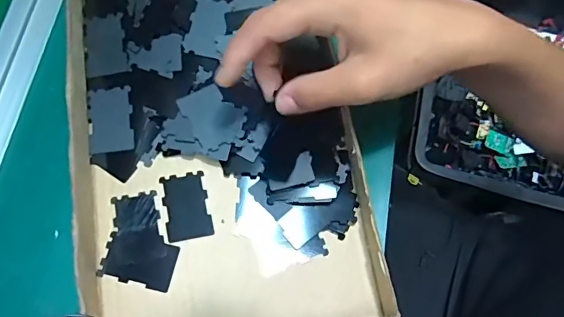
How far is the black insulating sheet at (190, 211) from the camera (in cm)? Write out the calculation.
Edges: (176, 175), (188, 240)
True size ≈ 4.9 cm
Size in the image = sqrt((188 - 176)^2 + (240 - 175)^2) = 66 px
Focal length ≈ 450 px
Distance from the camera = focal length * true size / size in the image = 450 * 4.9 / 66 = 33.4 cm
